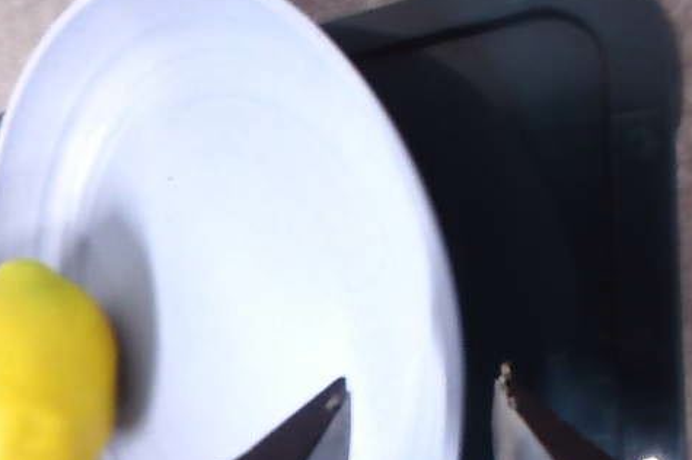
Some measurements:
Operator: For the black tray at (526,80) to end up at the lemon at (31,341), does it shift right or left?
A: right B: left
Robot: B: left
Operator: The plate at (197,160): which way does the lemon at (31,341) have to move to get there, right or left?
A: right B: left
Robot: A: right
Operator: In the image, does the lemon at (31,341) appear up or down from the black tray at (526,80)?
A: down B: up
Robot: A: down
